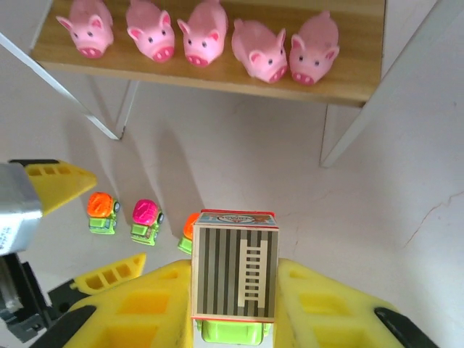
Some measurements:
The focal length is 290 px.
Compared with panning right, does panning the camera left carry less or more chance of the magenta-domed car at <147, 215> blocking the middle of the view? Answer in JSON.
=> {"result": "more"}
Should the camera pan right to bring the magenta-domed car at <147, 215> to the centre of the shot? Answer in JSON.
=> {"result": "no"}
